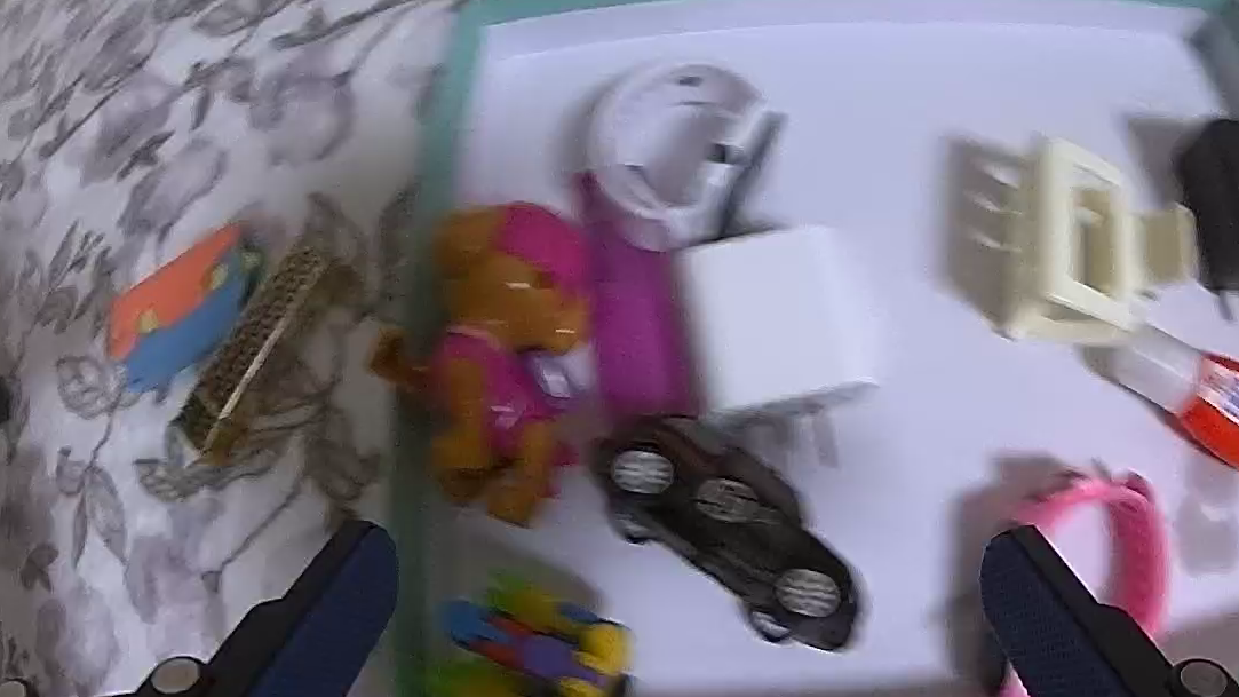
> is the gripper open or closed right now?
it's open
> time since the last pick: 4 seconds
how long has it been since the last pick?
4 seconds
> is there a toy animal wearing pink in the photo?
yes, there's a brown toy animal in a pink outfit.
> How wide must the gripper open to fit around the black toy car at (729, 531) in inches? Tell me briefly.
Approximately 1.1 in.
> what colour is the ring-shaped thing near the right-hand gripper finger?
pink
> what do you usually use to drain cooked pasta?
a colander
